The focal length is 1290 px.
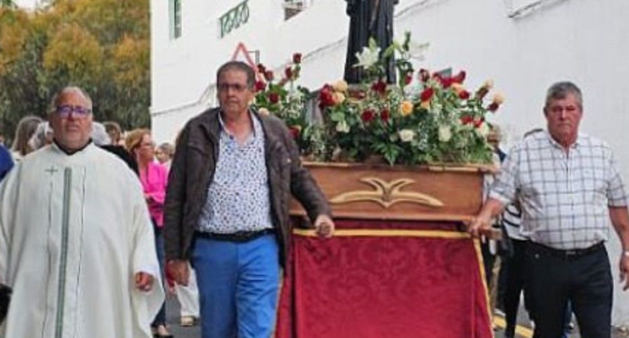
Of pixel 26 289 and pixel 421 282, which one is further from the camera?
pixel 421 282

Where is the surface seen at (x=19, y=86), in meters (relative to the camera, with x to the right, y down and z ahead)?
(-9.61, -2.69, 42.36)

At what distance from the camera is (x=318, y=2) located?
20.8 metres

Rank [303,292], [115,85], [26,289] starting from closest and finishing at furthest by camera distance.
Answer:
1. [26,289]
2. [303,292]
3. [115,85]

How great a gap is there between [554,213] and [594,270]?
36 centimetres

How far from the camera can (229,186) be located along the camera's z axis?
6387mm

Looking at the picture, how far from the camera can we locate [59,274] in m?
5.59

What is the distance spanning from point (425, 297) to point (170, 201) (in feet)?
4.70

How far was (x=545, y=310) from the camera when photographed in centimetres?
661

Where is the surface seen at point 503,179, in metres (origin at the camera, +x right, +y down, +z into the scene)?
(0.99, 0.05, 6.76)

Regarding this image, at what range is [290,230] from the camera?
657 centimetres

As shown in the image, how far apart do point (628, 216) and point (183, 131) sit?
238 centimetres

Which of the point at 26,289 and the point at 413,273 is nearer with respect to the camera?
the point at 26,289

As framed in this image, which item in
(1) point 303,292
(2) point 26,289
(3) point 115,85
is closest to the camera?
(2) point 26,289

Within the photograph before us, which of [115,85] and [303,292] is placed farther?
[115,85]

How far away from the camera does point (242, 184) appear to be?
6401mm

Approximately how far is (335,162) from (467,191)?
2.36 feet

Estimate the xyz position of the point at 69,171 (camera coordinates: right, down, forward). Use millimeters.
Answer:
(-1064, 11, 5648)

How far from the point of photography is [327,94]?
6925mm

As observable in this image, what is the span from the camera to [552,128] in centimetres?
668

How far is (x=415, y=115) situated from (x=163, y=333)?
4.09 metres

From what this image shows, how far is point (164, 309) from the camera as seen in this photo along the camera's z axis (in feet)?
38.1

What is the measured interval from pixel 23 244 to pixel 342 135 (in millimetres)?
1980
